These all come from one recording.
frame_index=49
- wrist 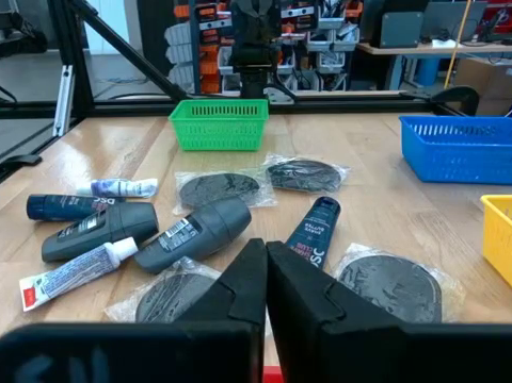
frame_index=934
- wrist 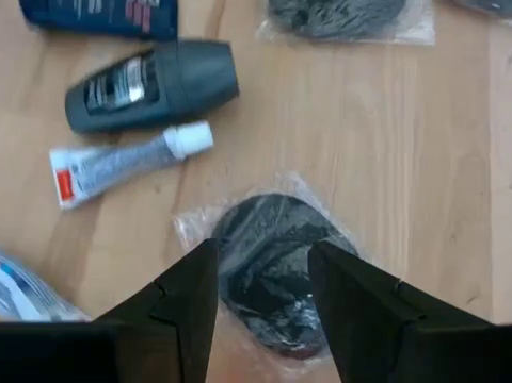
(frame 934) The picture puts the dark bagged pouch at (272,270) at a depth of 7 inches.
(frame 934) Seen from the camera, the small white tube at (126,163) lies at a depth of 8 inches.
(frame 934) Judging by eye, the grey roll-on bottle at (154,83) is 7 inches from the camera.
